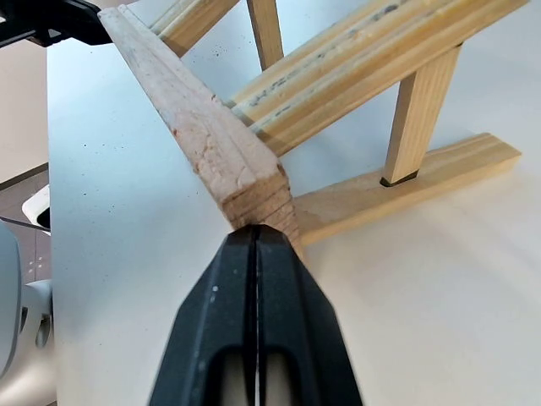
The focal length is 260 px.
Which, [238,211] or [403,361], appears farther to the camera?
[403,361]

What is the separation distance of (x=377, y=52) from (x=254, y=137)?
0.057m

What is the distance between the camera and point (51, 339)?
20.8cm

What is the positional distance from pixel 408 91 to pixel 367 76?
0.039 m

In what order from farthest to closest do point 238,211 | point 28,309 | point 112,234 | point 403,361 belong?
point 112,234 → point 28,309 → point 403,361 → point 238,211

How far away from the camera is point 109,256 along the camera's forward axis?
24.1cm

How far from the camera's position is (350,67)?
0.322ft

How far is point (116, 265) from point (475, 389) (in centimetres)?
27.6

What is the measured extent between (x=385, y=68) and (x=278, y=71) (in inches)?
1.69

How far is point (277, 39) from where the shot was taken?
233mm

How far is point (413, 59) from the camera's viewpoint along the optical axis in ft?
0.331

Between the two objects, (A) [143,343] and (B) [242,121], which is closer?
(B) [242,121]

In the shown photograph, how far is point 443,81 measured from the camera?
12.4cm

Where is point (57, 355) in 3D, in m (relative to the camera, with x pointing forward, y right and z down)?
(0.197, -0.159, 0.107)

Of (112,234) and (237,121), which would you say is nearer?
(237,121)

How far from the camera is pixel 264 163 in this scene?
8.8cm

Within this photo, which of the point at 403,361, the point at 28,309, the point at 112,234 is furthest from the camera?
the point at 112,234

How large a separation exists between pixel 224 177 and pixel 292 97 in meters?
0.045

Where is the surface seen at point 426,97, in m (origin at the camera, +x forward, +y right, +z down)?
(0.128, 0.082, -0.060)

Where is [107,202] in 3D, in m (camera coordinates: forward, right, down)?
(0.281, -0.168, -0.017)

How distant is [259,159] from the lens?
0.089 metres

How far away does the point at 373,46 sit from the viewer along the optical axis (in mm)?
98

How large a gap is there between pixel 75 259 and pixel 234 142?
0.772 ft
